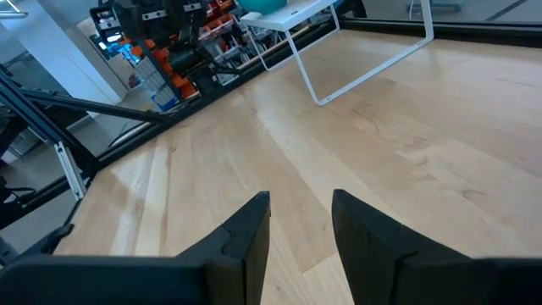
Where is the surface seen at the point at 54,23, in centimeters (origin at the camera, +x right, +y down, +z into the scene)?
(-336.1, -202.3, 418.3)

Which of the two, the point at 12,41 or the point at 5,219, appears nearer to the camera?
the point at 5,219

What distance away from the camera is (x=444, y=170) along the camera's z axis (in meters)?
0.237

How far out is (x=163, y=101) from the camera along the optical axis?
296.1cm

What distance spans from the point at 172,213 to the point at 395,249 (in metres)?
0.367

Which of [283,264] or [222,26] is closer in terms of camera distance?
[283,264]

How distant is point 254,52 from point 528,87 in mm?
2312

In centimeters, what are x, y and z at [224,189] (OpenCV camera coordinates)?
(-6.4, 4.7, 37.1)

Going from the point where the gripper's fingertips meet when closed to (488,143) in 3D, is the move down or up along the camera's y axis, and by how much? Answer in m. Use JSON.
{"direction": "up", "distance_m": 0.028}

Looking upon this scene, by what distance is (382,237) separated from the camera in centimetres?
6.7

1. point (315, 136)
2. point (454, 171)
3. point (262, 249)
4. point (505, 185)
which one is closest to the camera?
point (262, 249)

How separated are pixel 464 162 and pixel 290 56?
1.796 feet

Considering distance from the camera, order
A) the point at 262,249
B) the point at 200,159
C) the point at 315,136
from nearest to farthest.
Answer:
the point at 262,249
the point at 315,136
the point at 200,159

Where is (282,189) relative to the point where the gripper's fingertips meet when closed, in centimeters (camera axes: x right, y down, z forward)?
(0.1, 2.2, 20.7)

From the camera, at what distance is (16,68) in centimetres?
426.0

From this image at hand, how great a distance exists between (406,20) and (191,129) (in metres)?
0.478

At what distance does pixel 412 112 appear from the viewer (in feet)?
1.040

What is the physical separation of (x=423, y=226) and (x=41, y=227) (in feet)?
2.489

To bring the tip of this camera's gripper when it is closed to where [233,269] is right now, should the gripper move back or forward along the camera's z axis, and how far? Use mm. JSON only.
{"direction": "back", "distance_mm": 59}

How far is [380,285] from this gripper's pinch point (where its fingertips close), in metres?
0.047

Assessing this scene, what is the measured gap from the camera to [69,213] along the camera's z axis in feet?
1.938

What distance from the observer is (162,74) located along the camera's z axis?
2703mm

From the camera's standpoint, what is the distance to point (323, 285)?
20.7 centimetres

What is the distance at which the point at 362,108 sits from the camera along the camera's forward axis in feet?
1.209

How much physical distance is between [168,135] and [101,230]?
0.273 m

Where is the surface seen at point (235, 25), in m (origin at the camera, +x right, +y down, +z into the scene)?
(-0.302, -1.060, 2.250)
